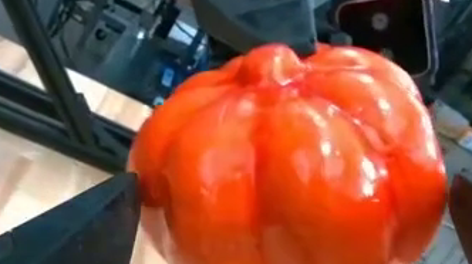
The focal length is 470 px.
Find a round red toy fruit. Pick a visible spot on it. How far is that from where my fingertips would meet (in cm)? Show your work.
Where the fingertips would meet: pixel (308, 197), depth ≈ 10.9 cm
Round red toy fruit: pixel (286, 156), depth ≈ 9.1 cm
Ahead = object depth - fingertip depth = 9.1 - 10.9 = -1.8 cm
Right of the fingertips ≈ -0.6 cm
Down from the fingertips ≈ -1.1 cm
Distance = √(ahead² + right² + down²) = √((-1.8)² + (-0.6)² + (-1.1)²) = 2.2 cm
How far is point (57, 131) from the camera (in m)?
0.487
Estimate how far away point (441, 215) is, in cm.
10.2
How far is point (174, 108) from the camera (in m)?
0.111
